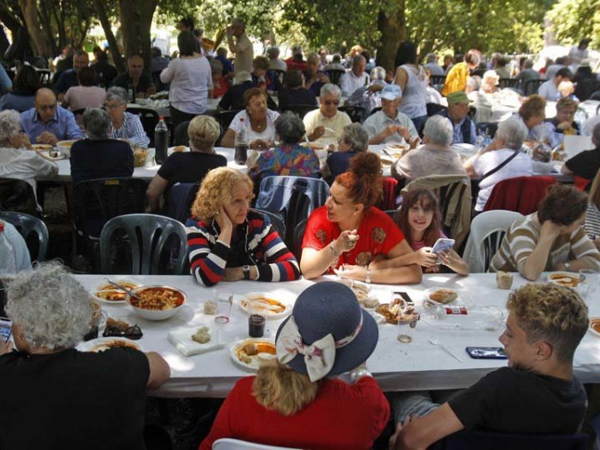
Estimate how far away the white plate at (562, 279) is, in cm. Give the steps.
Edges: (548, 275), (581, 282)
Actual size across the view ≈ 19.0 cm
Size in pixels = √((581 - 548)² + (282 - 275)²) = 34 px
Focal length ≈ 660 px
Distance = focal length · actual size / size in pixels = 660 · 19.0 / 34 = 368.8 cm
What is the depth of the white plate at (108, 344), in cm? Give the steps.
Edges: (76, 347), (138, 344)
Actual size across the view ≈ 24.8 cm
Size in pixels = √((138 - 76)² + (347 - 344)²) = 62 px
Distance = focal length · actual size / size in pixels = 660 · 24.8 / 62 = 264.0 cm
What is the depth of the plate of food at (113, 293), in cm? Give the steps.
Edges: (95, 288), (136, 288)
Actual size across the view ≈ 19.8 cm
Size in pixels = 136 - 95 = 41 px
Distance = focal length · actual size / size in pixels = 660 · 19.8 / 41 = 318.7 cm
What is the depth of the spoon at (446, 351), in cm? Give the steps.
Edges: (429, 338), (463, 361)
Actual size across the view ≈ 18.3 cm
Size in pixels = √((463 - 429)² + (361 - 338)²) = 41 px
Distance = focal length · actual size / size in pixels = 660 · 18.3 / 41 = 294.6 cm
